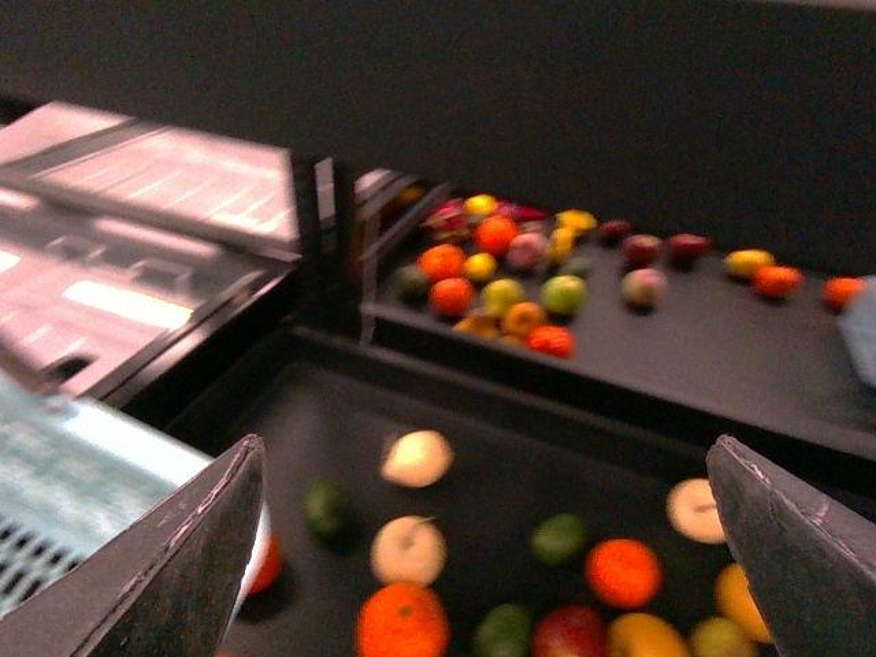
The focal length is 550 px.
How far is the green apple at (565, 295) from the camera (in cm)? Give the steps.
Physical size ≈ 9.0 cm
Endpoints: (542, 295), (585, 295)
Size in the image = 585 − 542 = 43 px
Distance = focal length × physical size / size in the image = 550 × 9.0 / 43 = 115.1 cm
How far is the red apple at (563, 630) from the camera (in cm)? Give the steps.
Physical size ≈ 7.7 cm
Endpoints: (535, 630), (605, 630)
Size in the image = 605 − 535 = 70 px
Distance = focal length × physical size / size in the image = 550 × 7.7 / 70 = 60.5 cm
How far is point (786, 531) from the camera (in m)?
0.080
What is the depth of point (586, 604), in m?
0.667
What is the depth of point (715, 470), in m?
0.101
